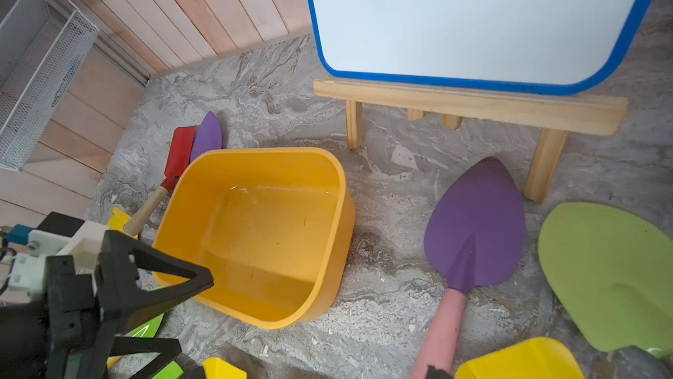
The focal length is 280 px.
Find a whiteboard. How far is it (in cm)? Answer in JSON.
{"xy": [543, 37], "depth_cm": 16.0}
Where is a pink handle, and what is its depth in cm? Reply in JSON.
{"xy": [438, 349], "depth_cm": 20.6}
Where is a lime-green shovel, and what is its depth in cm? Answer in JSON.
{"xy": [634, 292], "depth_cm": 18.4}
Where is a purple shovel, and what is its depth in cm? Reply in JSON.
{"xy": [474, 238], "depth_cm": 23.8}
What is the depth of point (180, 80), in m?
0.629
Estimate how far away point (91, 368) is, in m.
0.177
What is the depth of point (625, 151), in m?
0.215
